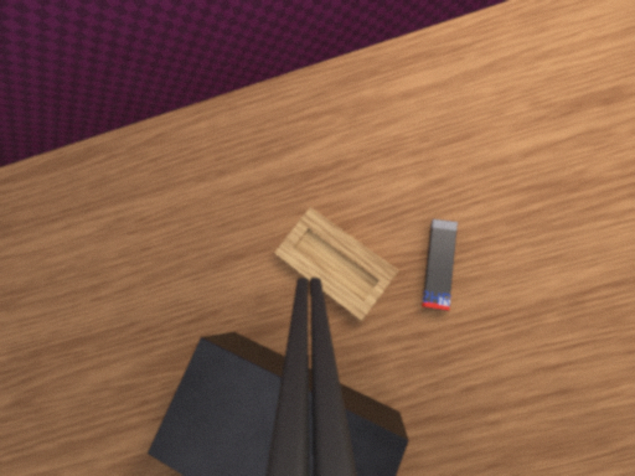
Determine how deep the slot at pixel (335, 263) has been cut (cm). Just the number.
0.8
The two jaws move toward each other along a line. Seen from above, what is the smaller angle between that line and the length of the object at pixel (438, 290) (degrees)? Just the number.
80
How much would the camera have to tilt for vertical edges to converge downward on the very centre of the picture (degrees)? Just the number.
14
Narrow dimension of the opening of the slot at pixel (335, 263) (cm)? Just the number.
2.6
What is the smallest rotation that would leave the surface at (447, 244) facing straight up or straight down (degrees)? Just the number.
0
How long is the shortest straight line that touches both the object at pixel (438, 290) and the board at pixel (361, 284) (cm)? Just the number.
2.8
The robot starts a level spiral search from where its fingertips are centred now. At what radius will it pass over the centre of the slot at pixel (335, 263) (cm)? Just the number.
3.7
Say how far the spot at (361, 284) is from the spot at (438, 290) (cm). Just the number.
7.6
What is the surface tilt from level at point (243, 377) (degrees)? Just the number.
0
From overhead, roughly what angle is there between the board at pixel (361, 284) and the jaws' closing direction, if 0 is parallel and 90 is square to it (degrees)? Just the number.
39
